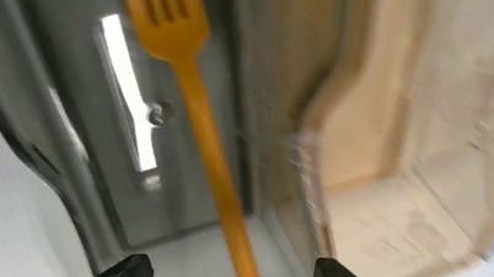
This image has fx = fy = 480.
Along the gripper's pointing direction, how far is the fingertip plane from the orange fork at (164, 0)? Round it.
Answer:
0.06 meters
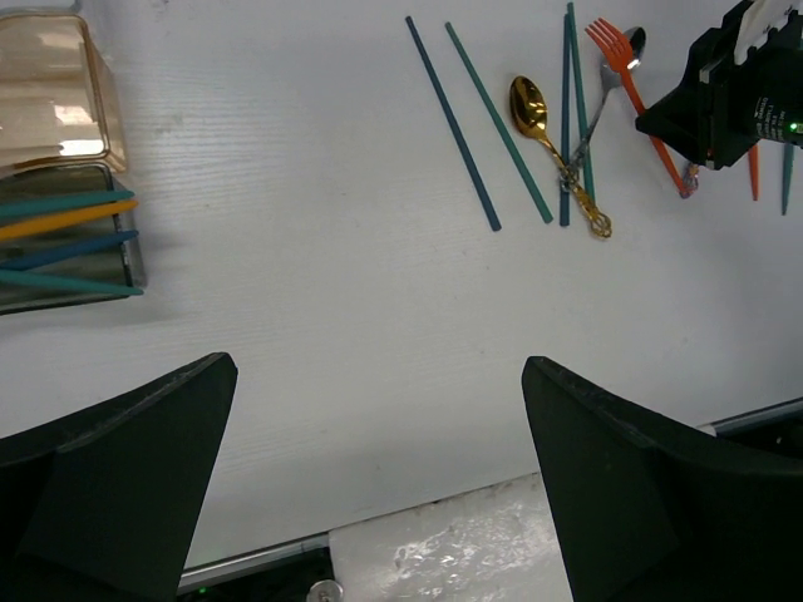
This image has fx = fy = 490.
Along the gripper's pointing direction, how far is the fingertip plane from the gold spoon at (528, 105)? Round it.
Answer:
0.30 meters
